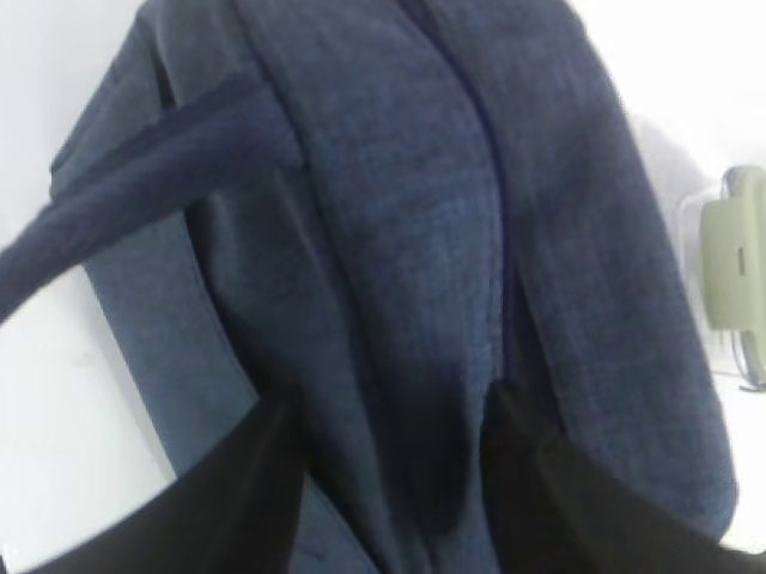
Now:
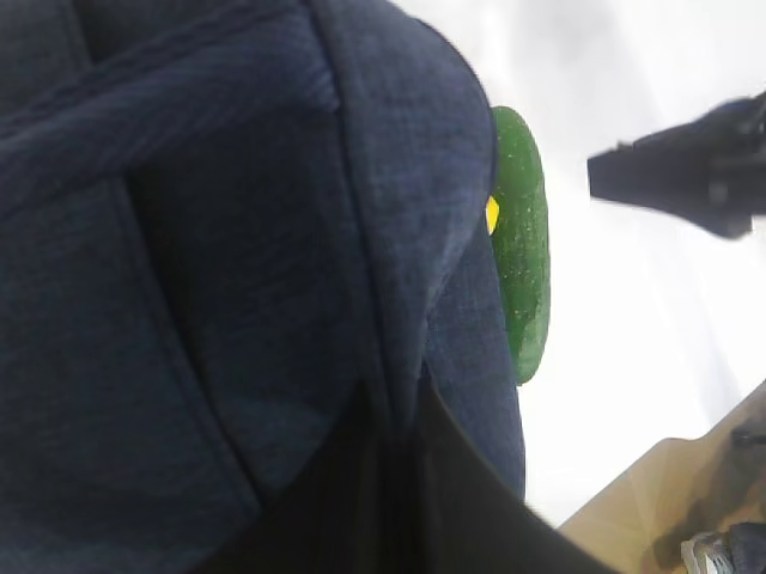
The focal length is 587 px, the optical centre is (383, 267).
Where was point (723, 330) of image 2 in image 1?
out of view
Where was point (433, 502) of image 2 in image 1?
on the gripper
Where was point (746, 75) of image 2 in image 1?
out of view
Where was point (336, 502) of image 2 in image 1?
on the gripper
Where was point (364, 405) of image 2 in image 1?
on the gripper
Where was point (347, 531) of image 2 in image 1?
on the gripper
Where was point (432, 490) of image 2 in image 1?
on the gripper
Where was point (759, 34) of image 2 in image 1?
out of view
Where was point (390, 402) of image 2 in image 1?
on the gripper
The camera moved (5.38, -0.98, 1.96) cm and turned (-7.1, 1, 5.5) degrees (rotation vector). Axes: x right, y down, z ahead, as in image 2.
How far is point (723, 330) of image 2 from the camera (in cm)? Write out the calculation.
In image 1: out of view, so can't triangulate
Estimated depth: about 52.9 cm
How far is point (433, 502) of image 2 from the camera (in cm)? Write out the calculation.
In image 1: it moves with the camera, so can't triangulate
Estimated depth: about 7.5 cm
